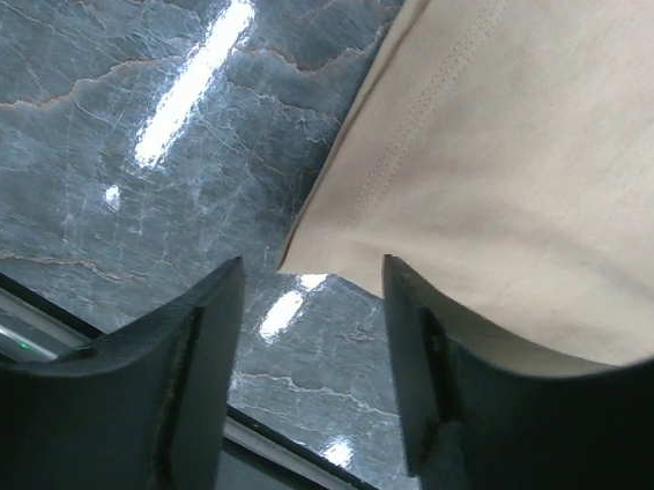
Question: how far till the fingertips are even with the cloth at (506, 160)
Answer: About 4.5 cm, forward only.

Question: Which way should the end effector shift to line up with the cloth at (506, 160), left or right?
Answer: Right, I think.

